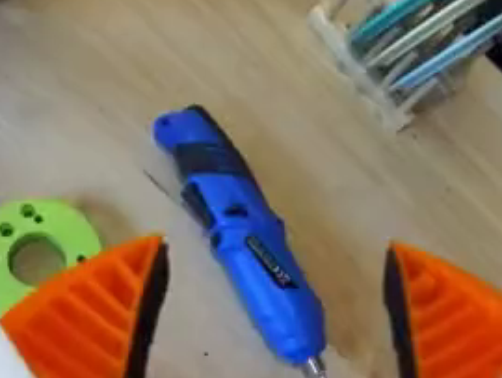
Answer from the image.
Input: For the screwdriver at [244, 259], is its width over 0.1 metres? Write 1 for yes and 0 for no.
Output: 0
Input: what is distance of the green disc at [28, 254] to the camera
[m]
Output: It's roughly 0.470 metres from the lens.
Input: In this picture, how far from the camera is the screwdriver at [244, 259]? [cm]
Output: Somewhere near 46.9 centimetres.
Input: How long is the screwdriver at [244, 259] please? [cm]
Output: About 21.9 centimetres.
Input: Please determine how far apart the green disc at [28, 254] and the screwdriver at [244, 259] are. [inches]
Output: Looks like 5.9 inches.
